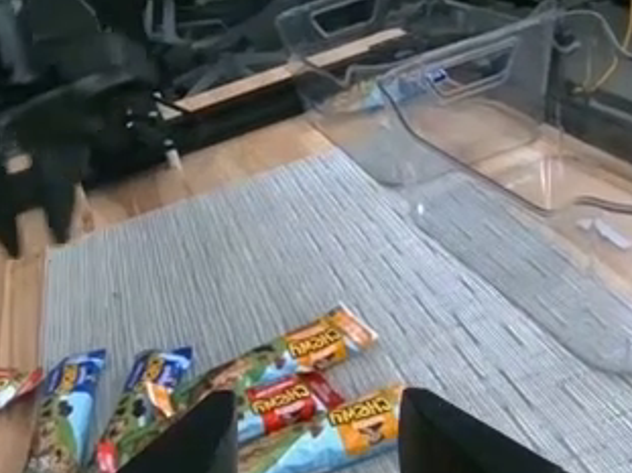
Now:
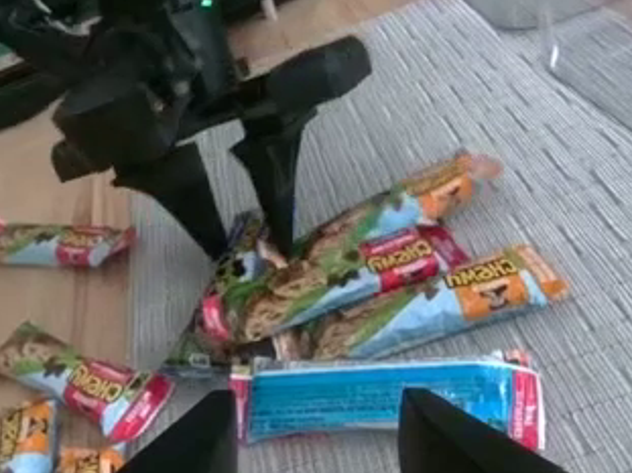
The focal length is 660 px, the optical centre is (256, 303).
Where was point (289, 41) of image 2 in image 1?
[191, 189]
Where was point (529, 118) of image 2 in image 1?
[402, 266]
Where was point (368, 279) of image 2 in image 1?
[252, 420]
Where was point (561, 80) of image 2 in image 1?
[427, 232]
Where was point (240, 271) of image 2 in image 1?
[140, 411]
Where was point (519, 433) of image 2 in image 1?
out of view
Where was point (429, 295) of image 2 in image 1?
[315, 433]
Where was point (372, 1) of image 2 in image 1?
[266, 155]
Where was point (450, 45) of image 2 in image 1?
[333, 198]
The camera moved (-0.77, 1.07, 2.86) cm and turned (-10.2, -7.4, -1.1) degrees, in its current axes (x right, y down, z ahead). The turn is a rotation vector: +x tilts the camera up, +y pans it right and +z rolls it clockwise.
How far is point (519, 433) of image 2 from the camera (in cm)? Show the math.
Match in image 1: out of view, so can't triangulate
Estimated depth ≈ 25.0 cm
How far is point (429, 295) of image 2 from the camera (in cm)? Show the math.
Match in image 1: (315, 433)
Lens distortion: small
Corrected for the turn = (315, 433) rotated by (10.2, 7.4, 1.1) degrees = (399, 317)
Disparity in x = 399 - 429 = -30 px
Pixels from centre = 399 - 256 = 143 px
Depth = (focal length · move right - pixels from centre · move ahead) / disparity = (660 · (-0.77) - 143 · 2.86) / (-30) = (-508.2 - 408.98) / (-30) = -917.18 / (-30) = 30.6 cm
